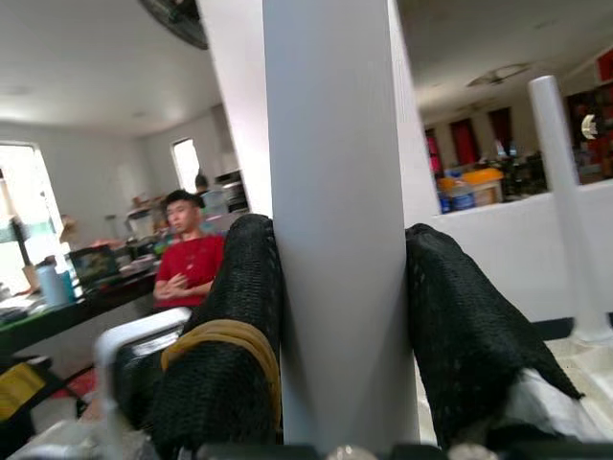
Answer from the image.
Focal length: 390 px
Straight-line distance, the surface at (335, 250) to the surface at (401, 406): 4 cm.
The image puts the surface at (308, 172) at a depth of 8 cm.
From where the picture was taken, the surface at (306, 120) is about 8 cm away.
